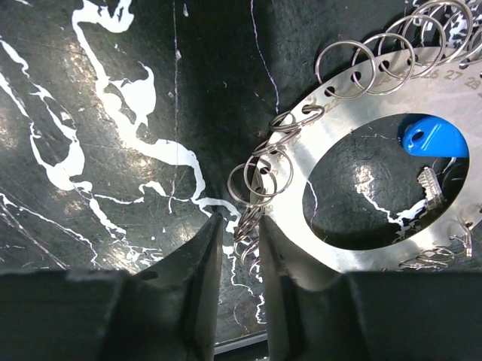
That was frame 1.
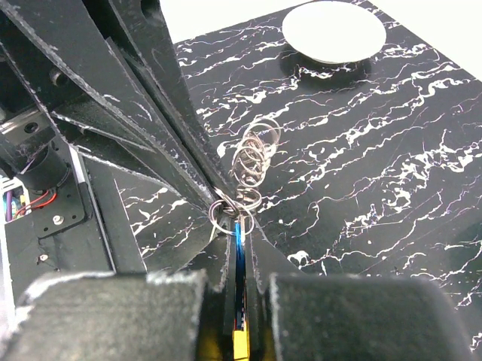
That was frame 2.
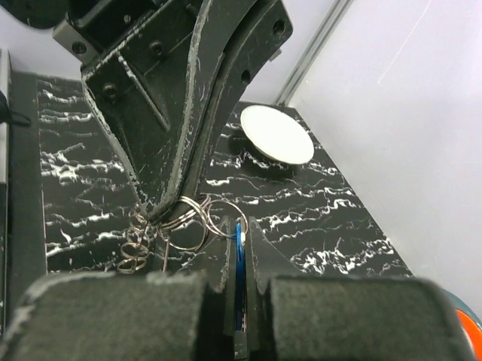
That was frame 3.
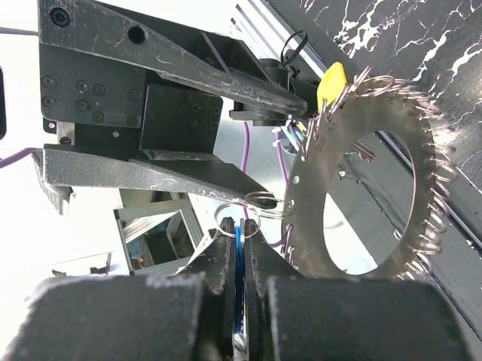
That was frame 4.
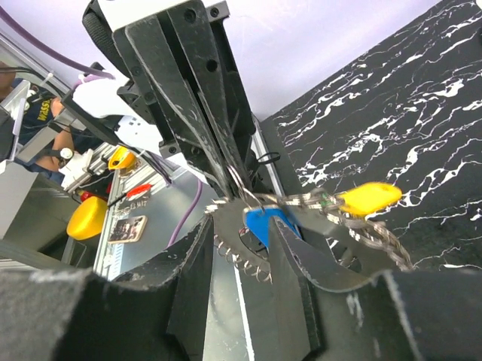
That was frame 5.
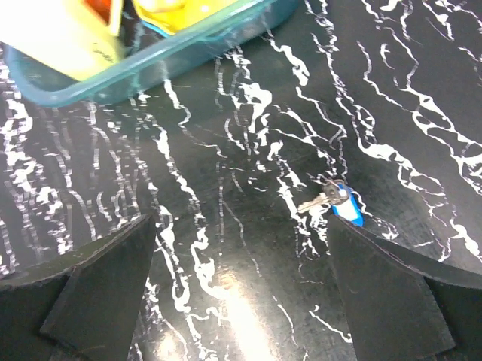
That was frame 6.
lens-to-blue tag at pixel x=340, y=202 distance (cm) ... 29.0
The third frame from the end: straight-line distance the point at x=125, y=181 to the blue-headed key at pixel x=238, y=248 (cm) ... 8.7
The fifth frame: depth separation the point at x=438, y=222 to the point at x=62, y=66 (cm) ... 26.3
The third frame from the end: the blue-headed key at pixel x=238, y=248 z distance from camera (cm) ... 10.0
